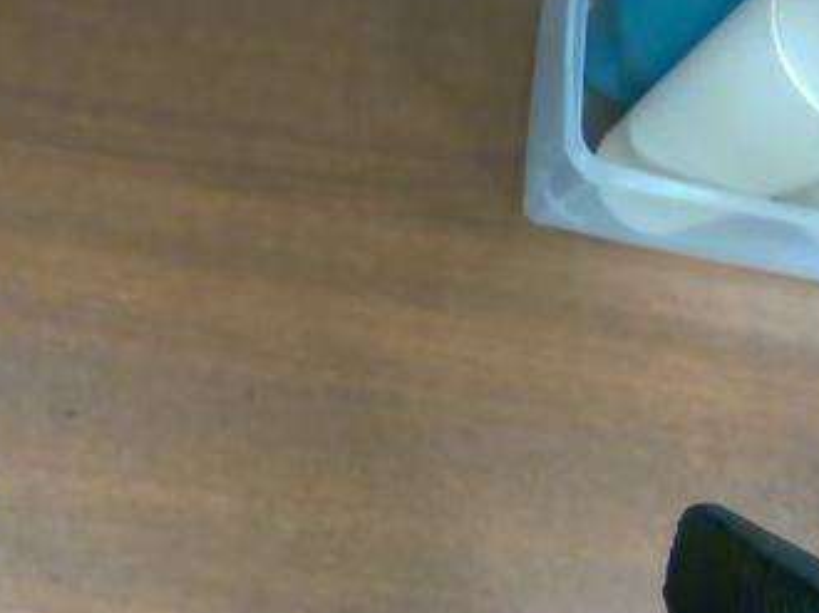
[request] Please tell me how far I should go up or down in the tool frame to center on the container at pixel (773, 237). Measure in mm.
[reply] 86 down
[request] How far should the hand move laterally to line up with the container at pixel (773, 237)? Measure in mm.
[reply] 233 right
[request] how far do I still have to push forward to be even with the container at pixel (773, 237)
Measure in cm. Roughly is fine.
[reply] 28
